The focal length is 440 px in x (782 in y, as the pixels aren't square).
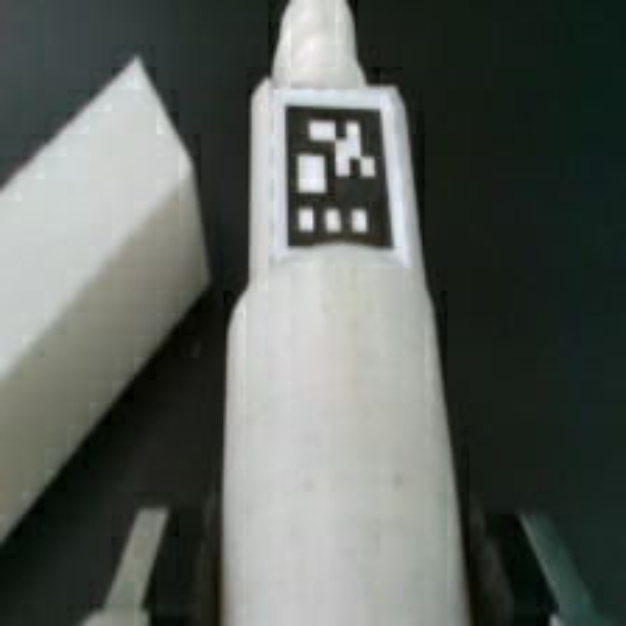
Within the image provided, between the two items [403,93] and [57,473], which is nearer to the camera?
[57,473]

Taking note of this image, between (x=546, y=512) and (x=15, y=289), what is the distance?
0.394 ft

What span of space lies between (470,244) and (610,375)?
0.04m

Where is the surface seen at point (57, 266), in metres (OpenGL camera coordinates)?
(-0.048, 0.004, -0.082)

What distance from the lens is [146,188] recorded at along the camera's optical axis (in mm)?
88

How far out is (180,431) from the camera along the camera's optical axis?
0.354ft

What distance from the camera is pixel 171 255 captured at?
9.7 centimetres

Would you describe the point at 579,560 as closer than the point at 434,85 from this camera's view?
Yes

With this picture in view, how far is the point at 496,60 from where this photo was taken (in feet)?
0.48

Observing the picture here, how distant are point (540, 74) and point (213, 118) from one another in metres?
0.11

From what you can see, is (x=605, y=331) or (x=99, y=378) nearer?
(x=99, y=378)

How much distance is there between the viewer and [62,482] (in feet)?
0.34

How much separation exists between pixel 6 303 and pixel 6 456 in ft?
0.06

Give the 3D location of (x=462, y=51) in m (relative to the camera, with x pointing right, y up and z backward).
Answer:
(0.048, 0.047, -0.146)

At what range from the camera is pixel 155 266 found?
3.72 inches

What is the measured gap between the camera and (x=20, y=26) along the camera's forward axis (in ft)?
0.44

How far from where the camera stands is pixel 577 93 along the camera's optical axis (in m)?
0.15
